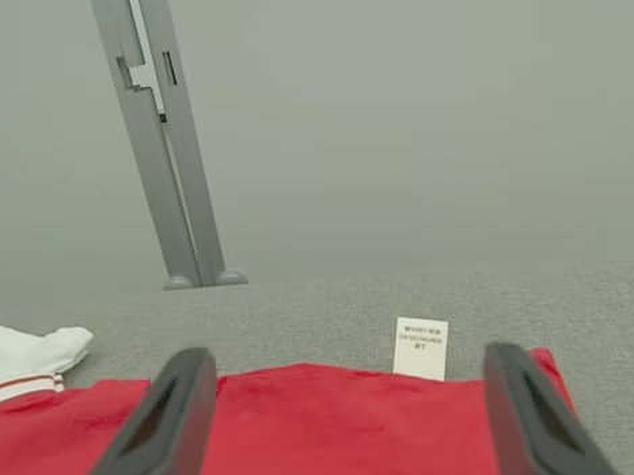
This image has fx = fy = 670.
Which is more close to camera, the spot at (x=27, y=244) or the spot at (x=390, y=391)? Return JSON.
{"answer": "spot at (x=390, y=391)"}
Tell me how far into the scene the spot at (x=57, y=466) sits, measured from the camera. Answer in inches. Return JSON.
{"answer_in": 11.9}
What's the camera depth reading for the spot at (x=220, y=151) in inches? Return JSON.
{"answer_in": 30.9}
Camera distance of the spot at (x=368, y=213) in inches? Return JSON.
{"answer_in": 31.6}
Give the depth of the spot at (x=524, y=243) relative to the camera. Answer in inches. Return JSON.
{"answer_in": 31.7}
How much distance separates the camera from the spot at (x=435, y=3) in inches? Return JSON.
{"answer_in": 28.2}
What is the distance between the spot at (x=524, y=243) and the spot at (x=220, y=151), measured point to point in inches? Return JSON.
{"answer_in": 14.8}
